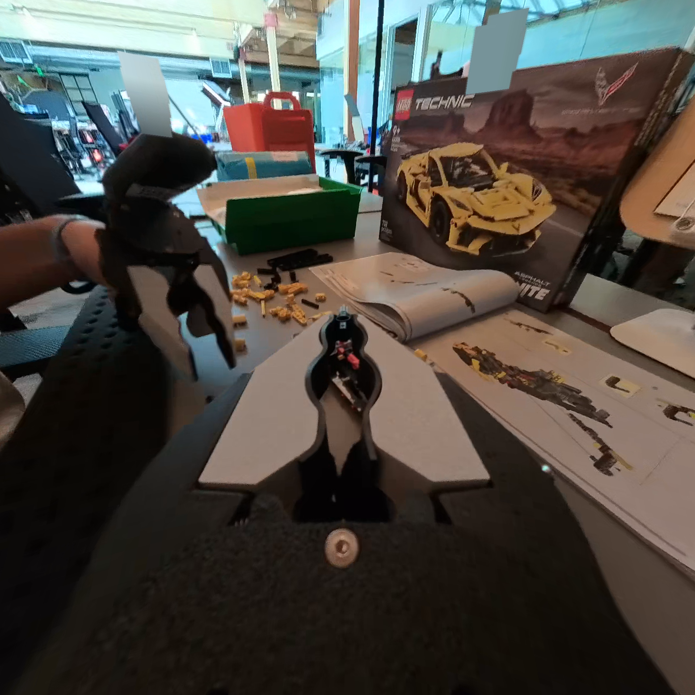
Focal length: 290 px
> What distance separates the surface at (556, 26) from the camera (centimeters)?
Its depth is about 334.6 centimeters.
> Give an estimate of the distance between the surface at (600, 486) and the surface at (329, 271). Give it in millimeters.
They're about 434 millimeters apart.
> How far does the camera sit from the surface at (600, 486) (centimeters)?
It's about 20.5 centimeters away.
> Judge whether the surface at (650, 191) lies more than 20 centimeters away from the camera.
Yes.
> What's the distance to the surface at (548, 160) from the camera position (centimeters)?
It's 35.0 centimeters away.
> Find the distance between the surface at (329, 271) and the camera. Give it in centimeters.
About 50.8 centimeters.
